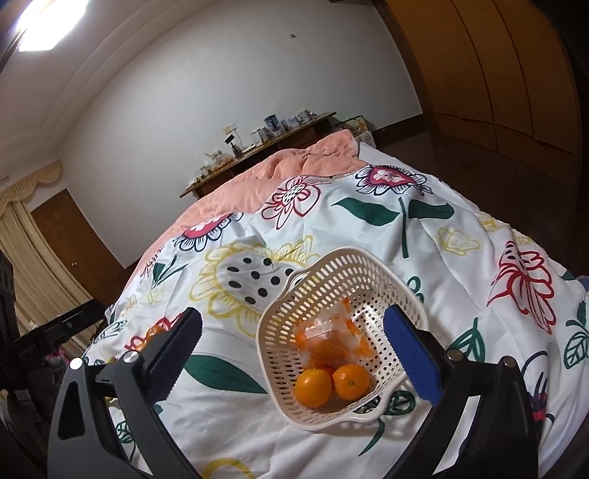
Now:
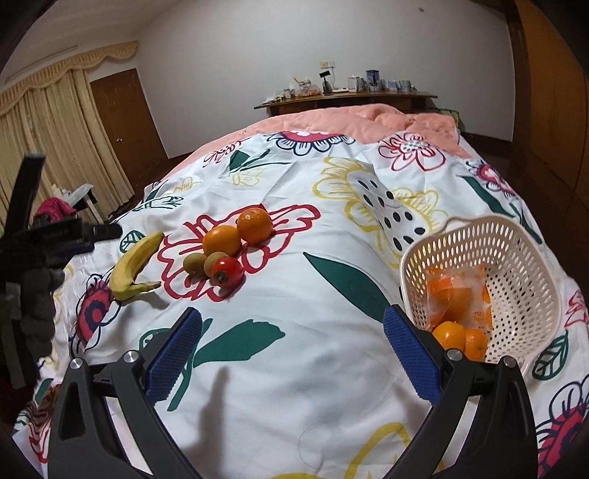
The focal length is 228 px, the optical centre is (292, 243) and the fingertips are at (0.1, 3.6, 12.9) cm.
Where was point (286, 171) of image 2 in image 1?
[178, 280]
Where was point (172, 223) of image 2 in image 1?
[118, 347]
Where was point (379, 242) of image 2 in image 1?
[238, 322]
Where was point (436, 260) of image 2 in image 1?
[298, 314]
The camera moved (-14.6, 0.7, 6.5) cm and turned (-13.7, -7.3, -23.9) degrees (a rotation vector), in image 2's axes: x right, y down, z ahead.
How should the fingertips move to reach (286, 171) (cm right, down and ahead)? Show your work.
In image 1: (178, 280)
Lens distortion: too large to triangulate
Estimated depth ~ 33.6 cm
Right of the camera ~ -1.0 cm
Down from the camera ~ -11.1 cm
Offset = (right, down, depth) - fingertips = (-1.0, -11.1, 33.6) - (0.1, 3.6, 12.9) = (-1.1, -14.7, 20.7) cm
Would closing now pinch that exact spot? no
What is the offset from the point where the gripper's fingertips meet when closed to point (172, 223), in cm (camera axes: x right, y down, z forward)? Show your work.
In image 1: (118, 347)
Lens distortion: too large to triangulate
Estimated depth ~ 29.9 cm
Right of the camera ~ -17.6 cm
Down from the camera ~ -3.0 cm
Offset = (right, down, depth) - fingertips = (-17.6, -3.0, 29.9) - (0.1, 3.6, 12.9) = (-17.7, -6.6, 17.0) cm
Would closing now pinch that exact spot? no
